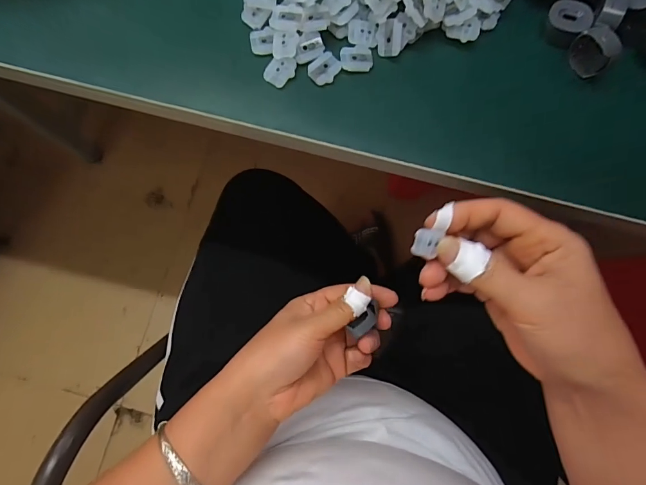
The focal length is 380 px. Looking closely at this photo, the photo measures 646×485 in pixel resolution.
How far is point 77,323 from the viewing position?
3.094 feet

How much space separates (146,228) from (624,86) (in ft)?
3.285

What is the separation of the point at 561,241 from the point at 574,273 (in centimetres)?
1.8

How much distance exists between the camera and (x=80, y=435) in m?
0.356

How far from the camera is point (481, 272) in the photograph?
21.4cm

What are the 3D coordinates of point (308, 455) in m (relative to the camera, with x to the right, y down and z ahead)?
(-0.012, 0.178, 0.315)

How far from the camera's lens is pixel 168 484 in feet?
0.860

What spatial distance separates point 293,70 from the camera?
0.252m

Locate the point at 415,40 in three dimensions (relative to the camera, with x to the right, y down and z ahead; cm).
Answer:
(6.4, -13.9, 25.9)

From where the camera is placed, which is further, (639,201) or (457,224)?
(639,201)

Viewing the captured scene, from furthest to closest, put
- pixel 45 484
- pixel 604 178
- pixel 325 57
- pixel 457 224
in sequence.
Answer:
pixel 604 178 → pixel 45 484 → pixel 325 57 → pixel 457 224

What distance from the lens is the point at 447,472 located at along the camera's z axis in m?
0.327

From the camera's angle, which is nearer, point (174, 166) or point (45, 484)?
point (45, 484)

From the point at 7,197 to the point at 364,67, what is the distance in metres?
1.294

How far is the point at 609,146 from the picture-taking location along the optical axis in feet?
1.099

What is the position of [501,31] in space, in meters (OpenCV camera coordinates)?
(0.125, -0.148, 0.264)

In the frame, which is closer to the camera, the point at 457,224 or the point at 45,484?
the point at 457,224

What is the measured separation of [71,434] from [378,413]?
0.288 metres

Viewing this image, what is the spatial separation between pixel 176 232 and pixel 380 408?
79.9 cm

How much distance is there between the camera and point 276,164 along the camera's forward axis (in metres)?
1.038

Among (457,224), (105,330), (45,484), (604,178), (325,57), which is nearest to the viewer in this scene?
(457,224)

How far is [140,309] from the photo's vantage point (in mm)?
950

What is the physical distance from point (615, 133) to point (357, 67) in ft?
0.781
